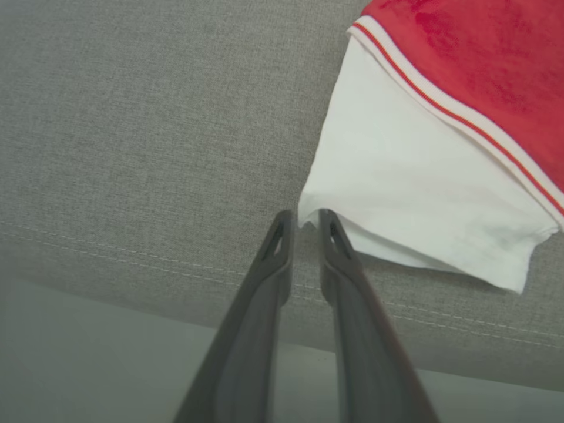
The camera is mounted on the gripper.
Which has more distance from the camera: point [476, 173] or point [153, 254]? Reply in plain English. As for point [153, 254] and point [476, 173], the farther away is point [153, 254].
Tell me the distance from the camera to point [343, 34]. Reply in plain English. By my estimate, point [343, 34] is 18.1 cm from the camera.
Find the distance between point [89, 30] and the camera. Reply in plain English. The range from the camera to point [89, 30] is 19.5 cm.
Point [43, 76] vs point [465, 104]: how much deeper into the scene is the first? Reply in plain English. Relative to point [465, 104], point [43, 76] is further back by 3.3 cm.
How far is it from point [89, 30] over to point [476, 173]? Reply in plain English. As the crow flies, point [89, 30] to point [476, 173] is 26.6 cm.
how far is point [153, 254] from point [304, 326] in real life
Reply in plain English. The real-world distance between point [304, 326] and point [153, 254] is approximately 10.3 cm.
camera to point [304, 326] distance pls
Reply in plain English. The distance between the lens and point [304, 326] is 18.3 cm.
